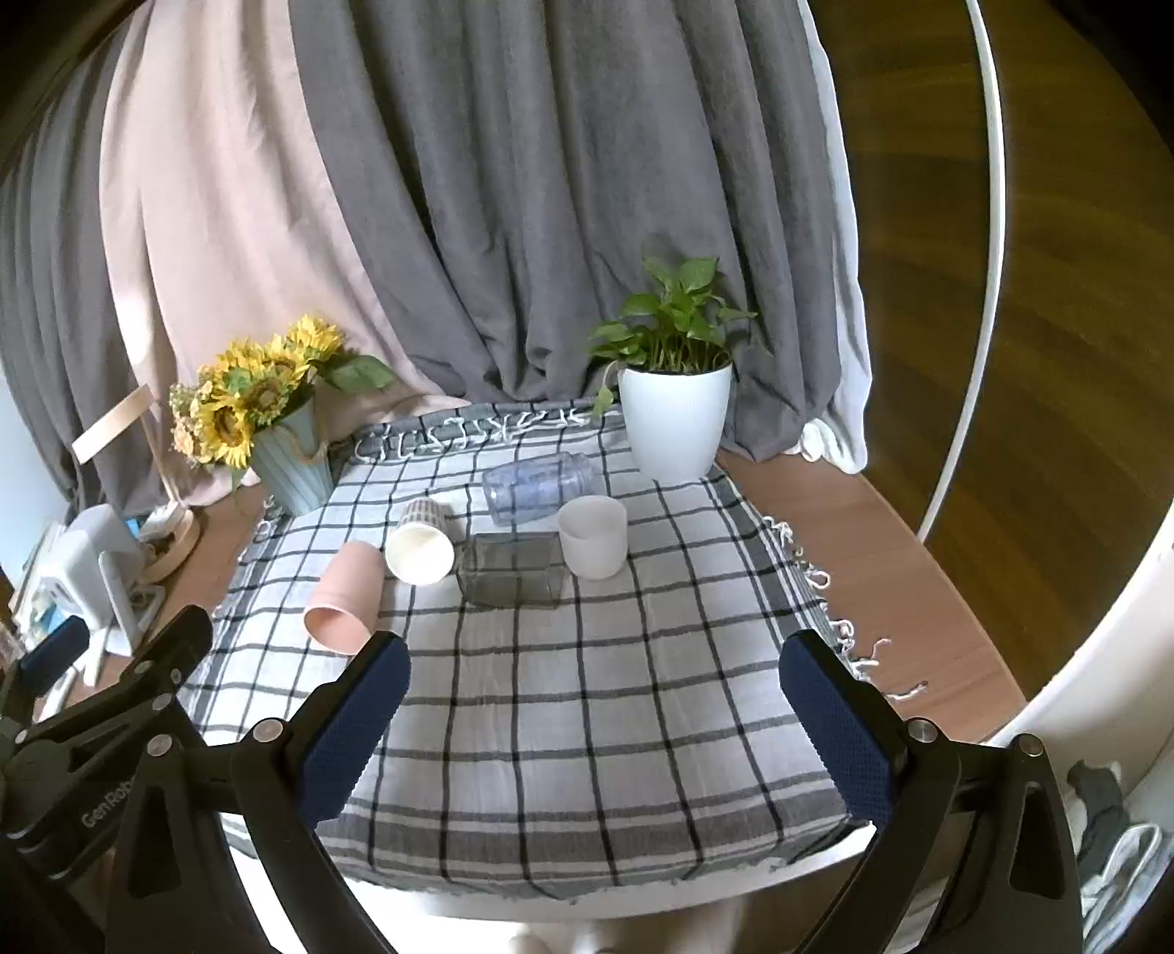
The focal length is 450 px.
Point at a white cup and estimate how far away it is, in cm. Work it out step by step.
Location: (593, 536)
Edge pixels: (589, 495), (598, 579)
Size in the image = √((598 - 589)² + (579 - 495)²) = 84 px
Physical size ≈ 8.5 cm
Depth = focal length × physical size / size in the image = 450 × 8.5 / 84 = 45.5 cm
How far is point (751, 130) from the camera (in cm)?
35.1
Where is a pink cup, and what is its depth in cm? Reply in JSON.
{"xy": [343, 599], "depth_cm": 37.2}
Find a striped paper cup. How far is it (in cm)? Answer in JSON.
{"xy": [420, 544], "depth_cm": 45.3}
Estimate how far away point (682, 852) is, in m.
0.24
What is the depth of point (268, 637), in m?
0.41
